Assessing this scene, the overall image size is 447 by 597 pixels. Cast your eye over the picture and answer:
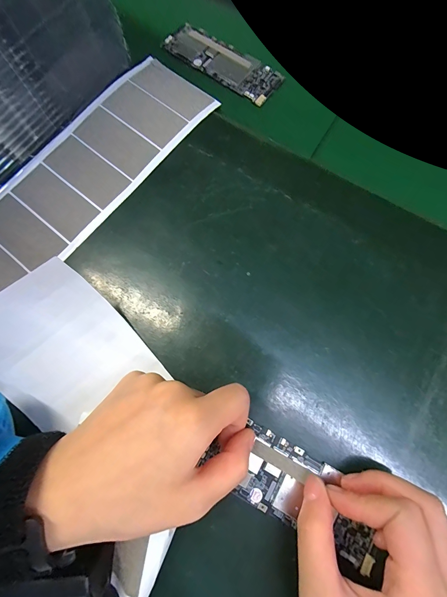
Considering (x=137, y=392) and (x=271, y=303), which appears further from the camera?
(x=271, y=303)

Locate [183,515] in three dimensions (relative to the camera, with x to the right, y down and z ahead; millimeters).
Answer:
(-20, 108, 144)

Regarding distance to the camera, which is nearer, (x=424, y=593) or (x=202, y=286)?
(x=424, y=593)

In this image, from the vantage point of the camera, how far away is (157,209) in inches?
9.51

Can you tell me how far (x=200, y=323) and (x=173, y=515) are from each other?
4.53 inches

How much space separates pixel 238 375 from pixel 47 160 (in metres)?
0.245

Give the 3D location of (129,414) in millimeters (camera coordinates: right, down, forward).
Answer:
(-49, 61, 151)

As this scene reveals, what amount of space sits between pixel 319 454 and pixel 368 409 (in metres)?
0.046

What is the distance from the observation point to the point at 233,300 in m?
0.222

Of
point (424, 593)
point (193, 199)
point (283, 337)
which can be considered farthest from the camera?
point (193, 199)

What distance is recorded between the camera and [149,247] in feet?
0.762

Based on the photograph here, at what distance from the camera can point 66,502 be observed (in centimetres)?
13.3

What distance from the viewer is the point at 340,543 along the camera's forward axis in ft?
0.590

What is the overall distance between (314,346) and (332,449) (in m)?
0.070

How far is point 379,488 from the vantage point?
16.8cm

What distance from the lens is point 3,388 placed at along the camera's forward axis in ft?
0.624

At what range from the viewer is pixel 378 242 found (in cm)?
23.4

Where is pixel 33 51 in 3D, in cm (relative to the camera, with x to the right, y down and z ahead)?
(-13.5, -17.5, 20.5)

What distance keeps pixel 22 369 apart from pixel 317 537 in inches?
8.08

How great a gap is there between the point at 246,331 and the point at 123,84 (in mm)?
251

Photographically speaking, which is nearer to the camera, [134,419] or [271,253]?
[134,419]

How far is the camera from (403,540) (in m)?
0.140

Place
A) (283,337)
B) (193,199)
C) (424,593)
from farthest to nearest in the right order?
(193,199) > (283,337) > (424,593)
